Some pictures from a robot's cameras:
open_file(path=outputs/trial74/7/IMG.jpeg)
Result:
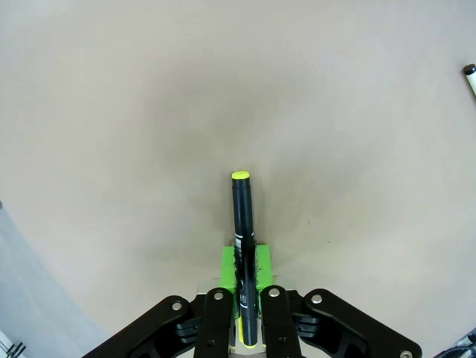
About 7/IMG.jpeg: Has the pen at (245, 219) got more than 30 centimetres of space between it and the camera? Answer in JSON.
{"result": false}
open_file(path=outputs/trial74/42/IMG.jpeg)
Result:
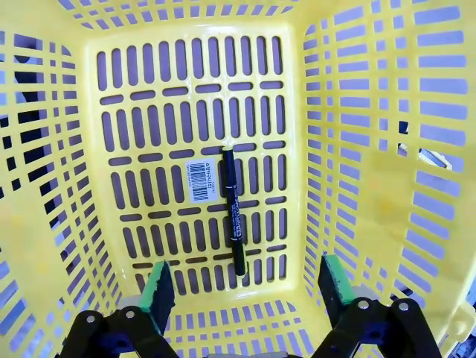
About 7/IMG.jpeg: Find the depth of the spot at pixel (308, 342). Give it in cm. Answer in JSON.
{"result_cm": 9.7}
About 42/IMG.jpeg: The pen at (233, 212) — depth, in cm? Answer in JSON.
{"result_cm": 24.0}
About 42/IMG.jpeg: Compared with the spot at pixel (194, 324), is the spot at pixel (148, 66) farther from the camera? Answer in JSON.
{"result": false}
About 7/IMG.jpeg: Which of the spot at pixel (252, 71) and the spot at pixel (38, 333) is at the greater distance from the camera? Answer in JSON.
{"result": "spot at pixel (38, 333)"}
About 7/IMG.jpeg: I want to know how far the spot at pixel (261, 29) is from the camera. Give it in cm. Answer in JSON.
{"result_cm": 12.0}
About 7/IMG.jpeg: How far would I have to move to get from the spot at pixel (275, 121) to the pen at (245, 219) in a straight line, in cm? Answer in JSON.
{"result_cm": 5.3}
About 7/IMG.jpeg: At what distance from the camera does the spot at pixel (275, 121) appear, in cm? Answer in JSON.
{"result_cm": 13.4}
